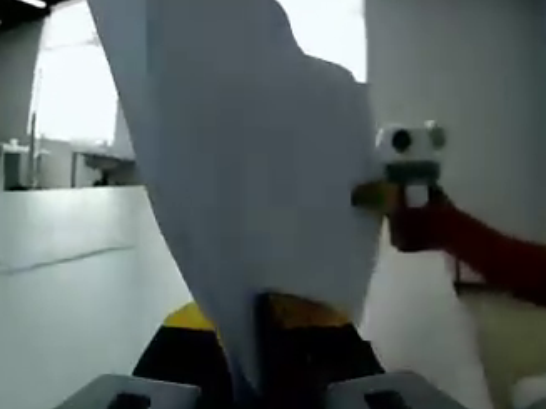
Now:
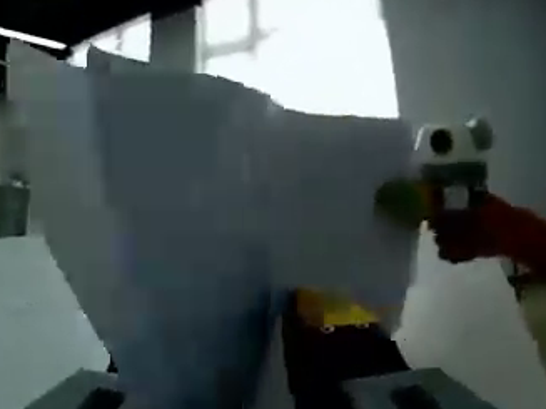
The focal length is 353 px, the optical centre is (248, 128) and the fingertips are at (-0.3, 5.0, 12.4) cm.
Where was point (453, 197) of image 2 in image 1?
[414, 196]
